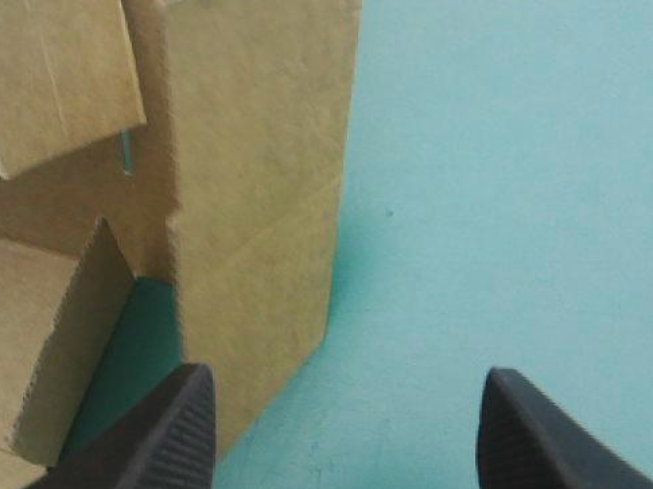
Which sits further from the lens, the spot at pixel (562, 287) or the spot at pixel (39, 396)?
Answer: The spot at pixel (562, 287).
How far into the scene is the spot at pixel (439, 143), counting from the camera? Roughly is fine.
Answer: 36 cm.
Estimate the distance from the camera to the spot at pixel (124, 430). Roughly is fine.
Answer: 9 cm.
